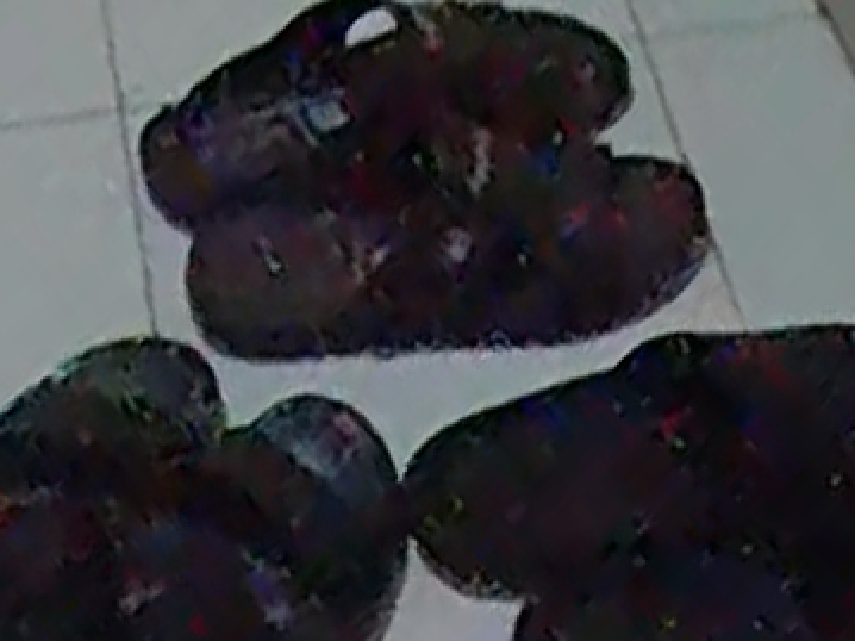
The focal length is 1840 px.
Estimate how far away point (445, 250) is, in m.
0.962
